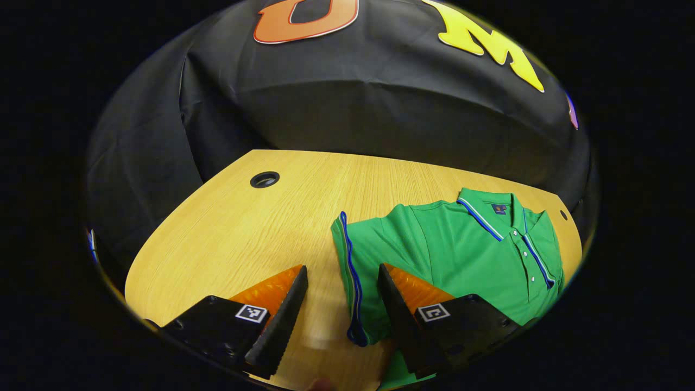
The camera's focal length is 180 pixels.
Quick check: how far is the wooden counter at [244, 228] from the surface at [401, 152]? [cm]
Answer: 32.1 cm
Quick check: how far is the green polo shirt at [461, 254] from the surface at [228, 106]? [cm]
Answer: 55.7 cm
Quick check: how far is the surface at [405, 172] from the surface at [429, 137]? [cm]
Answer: 10.1 cm
